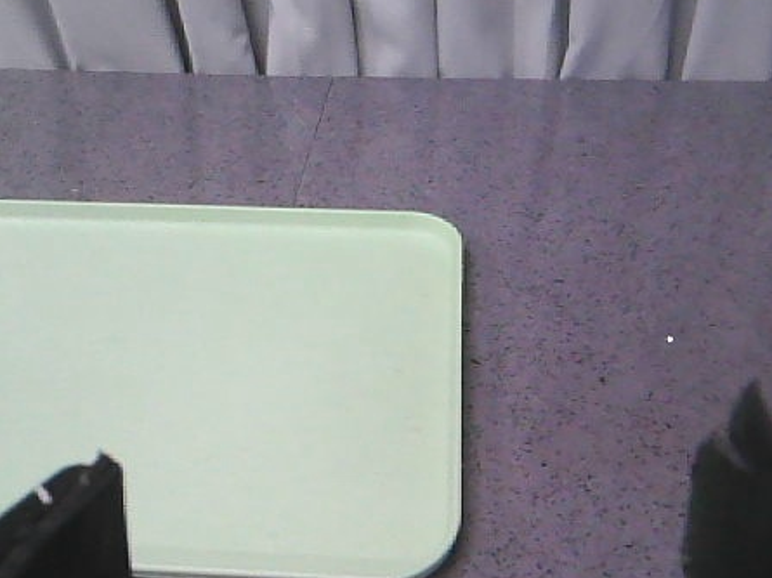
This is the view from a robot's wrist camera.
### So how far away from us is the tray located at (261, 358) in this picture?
roughly 445 mm

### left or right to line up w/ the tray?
left

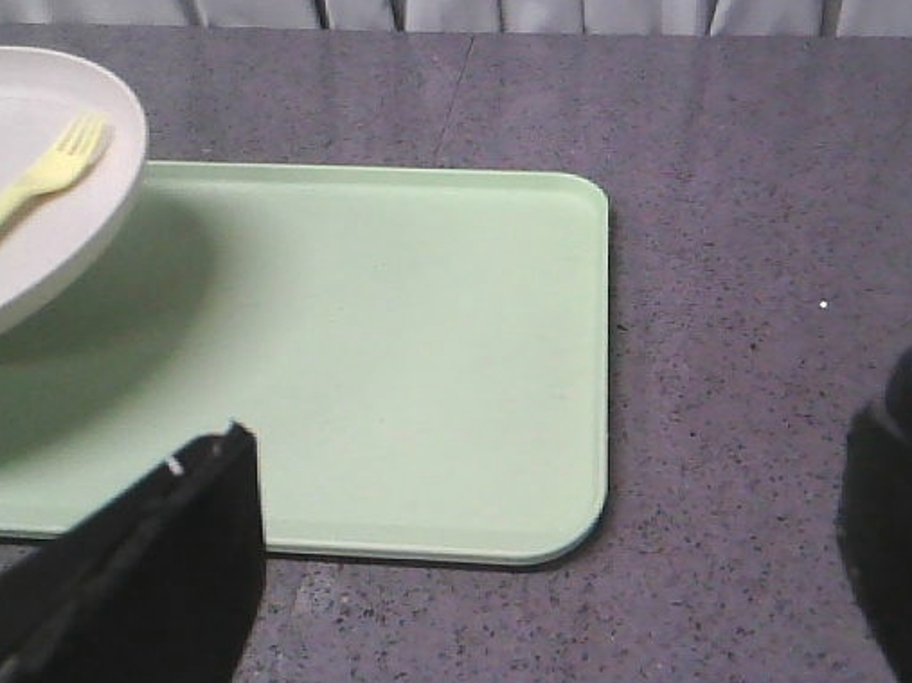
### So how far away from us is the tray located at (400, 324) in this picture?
roughly 445 mm

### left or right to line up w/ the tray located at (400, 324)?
left

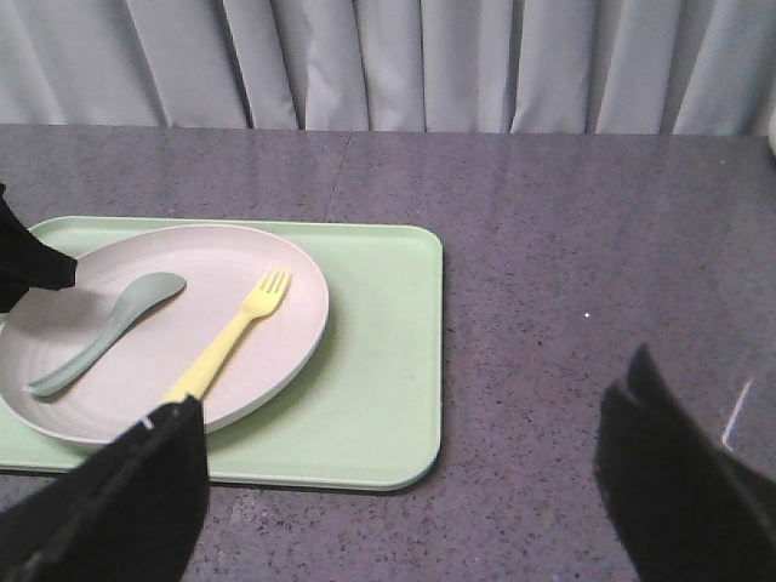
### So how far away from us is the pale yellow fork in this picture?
roughly 463 mm

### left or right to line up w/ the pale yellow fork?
left

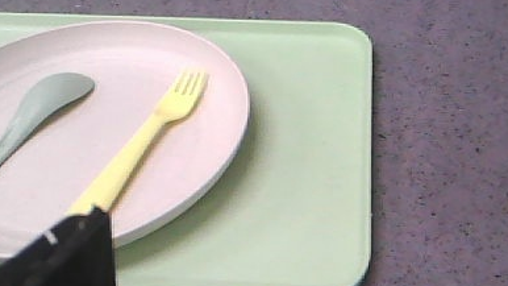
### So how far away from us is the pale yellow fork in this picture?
roughly 464 mm

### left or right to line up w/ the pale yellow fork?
left

